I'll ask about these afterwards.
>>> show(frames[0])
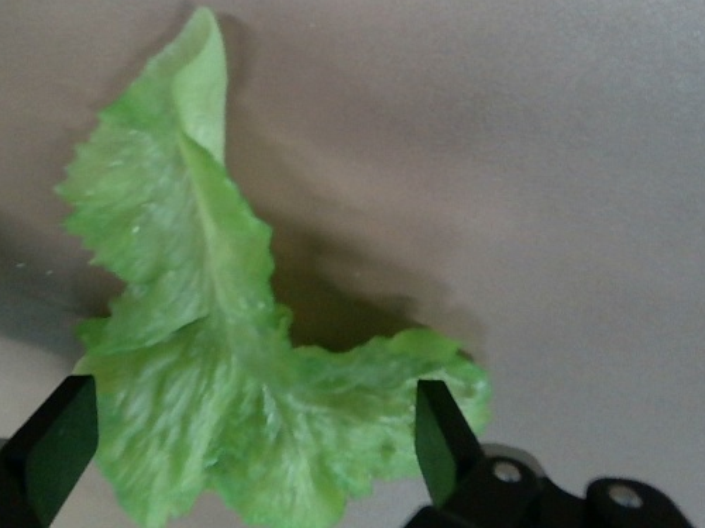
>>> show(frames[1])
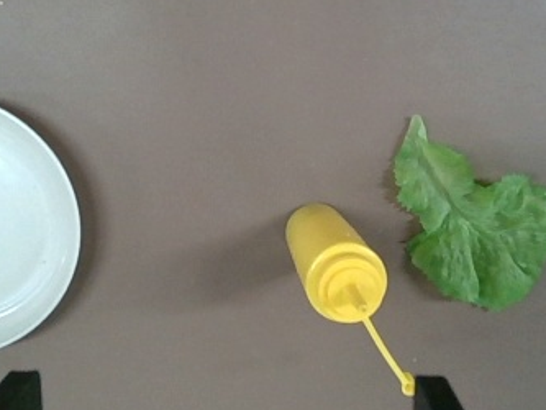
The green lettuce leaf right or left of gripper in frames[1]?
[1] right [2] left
[1] right

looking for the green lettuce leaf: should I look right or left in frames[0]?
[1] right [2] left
[2] left

